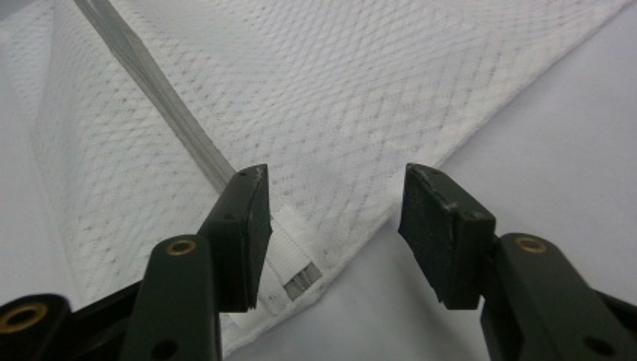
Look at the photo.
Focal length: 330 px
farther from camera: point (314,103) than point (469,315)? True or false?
true
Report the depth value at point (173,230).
about 11.9 centimetres
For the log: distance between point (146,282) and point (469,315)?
about 9.7 centimetres
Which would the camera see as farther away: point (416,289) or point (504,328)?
point (416,289)
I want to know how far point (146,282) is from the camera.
about 5.8 centimetres
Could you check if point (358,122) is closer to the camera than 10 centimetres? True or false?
false
